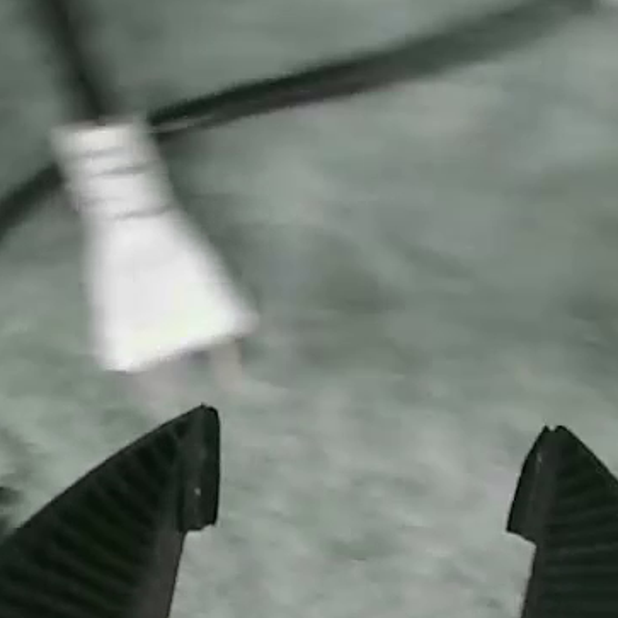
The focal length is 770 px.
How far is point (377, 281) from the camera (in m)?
0.139
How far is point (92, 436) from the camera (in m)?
0.159
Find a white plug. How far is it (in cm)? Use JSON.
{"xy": [164, 302], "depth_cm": 13.3}
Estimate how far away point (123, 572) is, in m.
0.094
